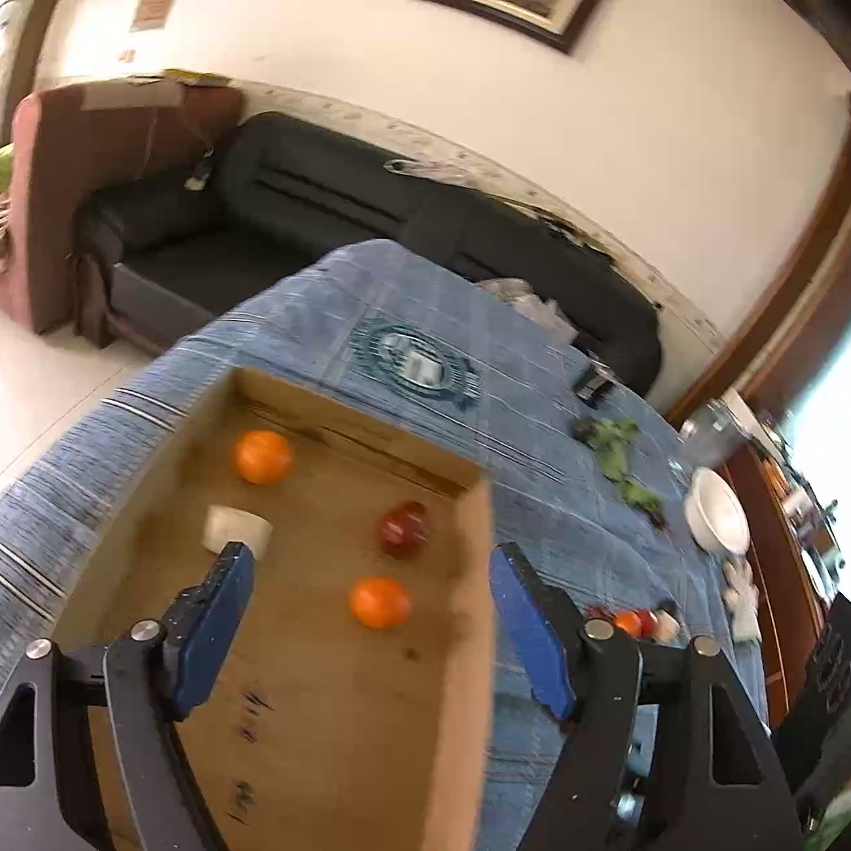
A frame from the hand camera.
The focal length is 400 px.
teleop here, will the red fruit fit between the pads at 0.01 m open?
No.
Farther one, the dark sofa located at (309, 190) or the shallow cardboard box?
The dark sofa.
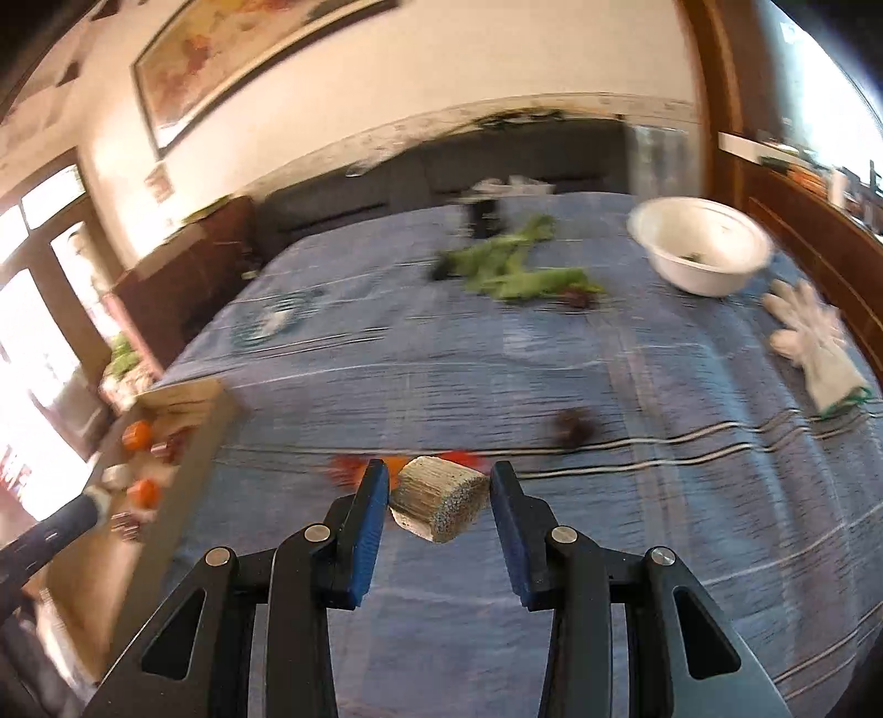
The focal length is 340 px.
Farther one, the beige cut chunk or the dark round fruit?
The dark round fruit.
